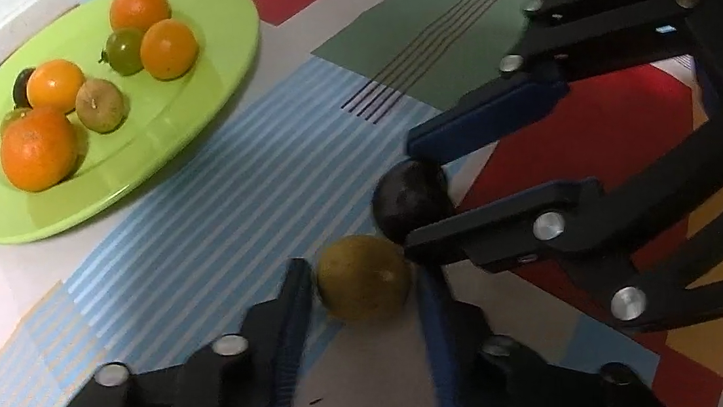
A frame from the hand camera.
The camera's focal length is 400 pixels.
Query: Would the lime-green plate located at (224, 31) have to move rightward in the picture to reach its centre?
Result: Yes
Query: If one sentence says the lime-green plate located at (224, 31) is not left of centre and another says the lime-green plate located at (224, 31) is not right of centre, which sentence is correct, the first or the second?
Result: The second
